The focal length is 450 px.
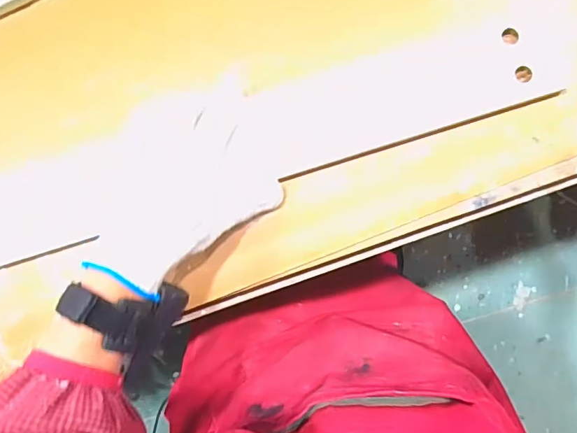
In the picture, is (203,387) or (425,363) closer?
(425,363)

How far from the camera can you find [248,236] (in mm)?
372

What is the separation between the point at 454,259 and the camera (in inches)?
44.08

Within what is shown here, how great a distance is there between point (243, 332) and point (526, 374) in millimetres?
875

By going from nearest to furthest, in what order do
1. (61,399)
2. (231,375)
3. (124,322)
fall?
(61,399), (124,322), (231,375)

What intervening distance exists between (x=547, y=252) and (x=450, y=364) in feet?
2.803

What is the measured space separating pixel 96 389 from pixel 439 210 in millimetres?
279

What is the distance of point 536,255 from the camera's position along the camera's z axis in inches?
43.42

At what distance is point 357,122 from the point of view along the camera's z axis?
37.0 cm

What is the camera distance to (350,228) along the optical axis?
36.9 centimetres

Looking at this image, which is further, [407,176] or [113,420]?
[407,176]

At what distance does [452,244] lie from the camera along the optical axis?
112.4 cm

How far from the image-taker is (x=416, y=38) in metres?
0.369

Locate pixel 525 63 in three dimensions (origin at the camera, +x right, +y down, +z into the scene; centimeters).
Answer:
(18.6, -12.0, 35.3)

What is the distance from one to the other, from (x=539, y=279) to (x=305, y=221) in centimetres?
95.0

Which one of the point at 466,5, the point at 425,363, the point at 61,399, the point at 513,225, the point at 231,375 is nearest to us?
the point at 61,399

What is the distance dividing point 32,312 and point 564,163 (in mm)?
456

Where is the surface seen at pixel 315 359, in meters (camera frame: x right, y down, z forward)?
(0.025, 0.136, 0.427)

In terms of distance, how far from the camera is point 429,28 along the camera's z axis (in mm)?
368

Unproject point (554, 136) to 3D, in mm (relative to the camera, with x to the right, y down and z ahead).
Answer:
(213, -64, 361)

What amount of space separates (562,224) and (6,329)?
115.6 cm

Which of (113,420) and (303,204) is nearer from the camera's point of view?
(113,420)

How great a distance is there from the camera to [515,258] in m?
1.111
